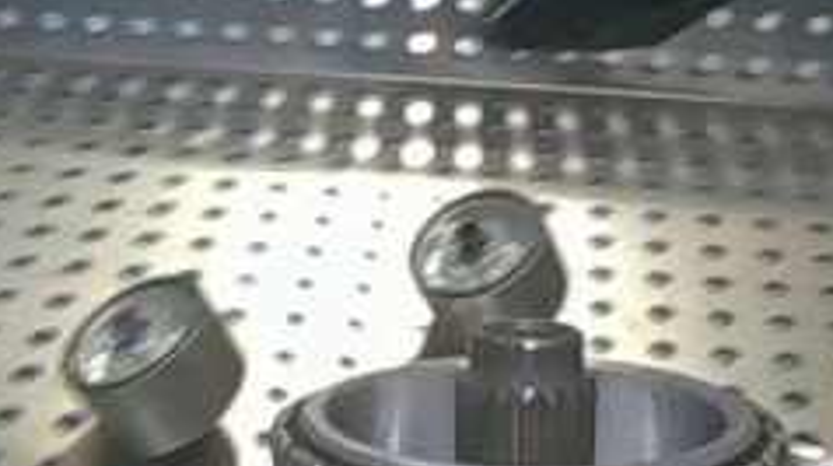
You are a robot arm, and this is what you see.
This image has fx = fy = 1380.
1. Give me the width of the metal roller located at (155, 366), please. Use a full sentence.
For the metal roller located at (155, 366), the width is 3.2 centimetres.
